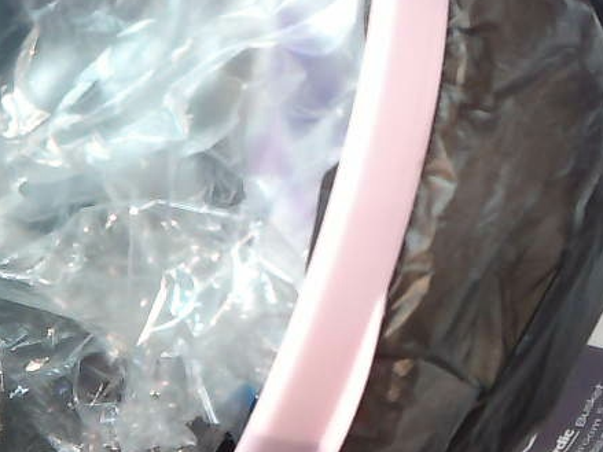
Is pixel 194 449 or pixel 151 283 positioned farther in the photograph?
pixel 194 449

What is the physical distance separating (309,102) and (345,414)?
7.3 cm

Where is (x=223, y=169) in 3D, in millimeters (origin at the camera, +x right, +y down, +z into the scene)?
(-20, -15, 160)

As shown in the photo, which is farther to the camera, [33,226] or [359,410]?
[33,226]

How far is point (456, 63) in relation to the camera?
127mm

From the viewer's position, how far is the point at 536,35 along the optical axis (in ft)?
0.428

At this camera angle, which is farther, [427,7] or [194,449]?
[194,449]

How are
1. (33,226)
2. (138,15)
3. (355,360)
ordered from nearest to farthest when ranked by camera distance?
(355,360)
(138,15)
(33,226)

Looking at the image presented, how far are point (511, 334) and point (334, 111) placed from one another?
0.210ft

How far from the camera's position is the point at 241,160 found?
159mm

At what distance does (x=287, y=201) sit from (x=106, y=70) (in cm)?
5.4

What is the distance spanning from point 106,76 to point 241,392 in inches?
3.58

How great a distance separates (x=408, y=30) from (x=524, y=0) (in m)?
0.027

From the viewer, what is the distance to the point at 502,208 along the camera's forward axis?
4.89 inches

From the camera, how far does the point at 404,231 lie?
12.1 cm

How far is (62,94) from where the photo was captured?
0.480 feet

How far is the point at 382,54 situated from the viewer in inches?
4.85

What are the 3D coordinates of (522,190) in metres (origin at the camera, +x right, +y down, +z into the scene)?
(0.043, -0.007, 0.125)

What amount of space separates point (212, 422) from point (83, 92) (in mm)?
104

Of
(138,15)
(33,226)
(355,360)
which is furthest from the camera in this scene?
(33,226)

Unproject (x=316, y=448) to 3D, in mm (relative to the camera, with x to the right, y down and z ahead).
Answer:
(3, 45, 125)

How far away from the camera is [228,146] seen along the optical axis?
6.22 inches

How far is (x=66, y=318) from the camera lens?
0.709ft
